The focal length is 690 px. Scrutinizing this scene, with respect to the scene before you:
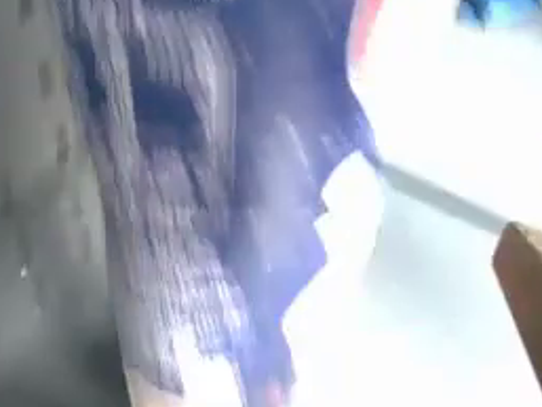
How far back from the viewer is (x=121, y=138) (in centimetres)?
10.7

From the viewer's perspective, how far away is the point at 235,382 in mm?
151

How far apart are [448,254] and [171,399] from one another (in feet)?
0.465

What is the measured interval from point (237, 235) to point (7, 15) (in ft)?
0.318

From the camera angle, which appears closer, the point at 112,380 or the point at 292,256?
the point at 292,256

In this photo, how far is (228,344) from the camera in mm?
140

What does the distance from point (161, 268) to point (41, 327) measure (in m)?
0.121

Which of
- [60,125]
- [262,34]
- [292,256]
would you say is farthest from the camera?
[60,125]

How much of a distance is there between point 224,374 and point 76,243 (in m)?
0.111

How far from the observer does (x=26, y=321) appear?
0.225m

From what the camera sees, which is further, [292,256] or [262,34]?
[292,256]

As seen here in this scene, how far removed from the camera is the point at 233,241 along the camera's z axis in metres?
0.118

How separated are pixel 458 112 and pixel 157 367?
21.3 centimetres

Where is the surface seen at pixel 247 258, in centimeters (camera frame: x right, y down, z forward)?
(-0.4, 1.0, 12.1)

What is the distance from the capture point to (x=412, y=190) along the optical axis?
0.941 ft

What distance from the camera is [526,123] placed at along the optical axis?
1.054 feet

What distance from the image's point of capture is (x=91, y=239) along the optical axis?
0.808ft

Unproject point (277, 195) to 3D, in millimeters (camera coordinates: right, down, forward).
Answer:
(1, -1, 111)

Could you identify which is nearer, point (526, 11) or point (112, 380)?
point (112, 380)

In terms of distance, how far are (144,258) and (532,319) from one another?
2.57 inches

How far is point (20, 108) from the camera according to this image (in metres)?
0.189

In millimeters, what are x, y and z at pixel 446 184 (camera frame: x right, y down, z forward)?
(67, -7, 291)

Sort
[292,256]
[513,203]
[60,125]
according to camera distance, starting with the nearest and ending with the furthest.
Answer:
[292,256] < [60,125] < [513,203]
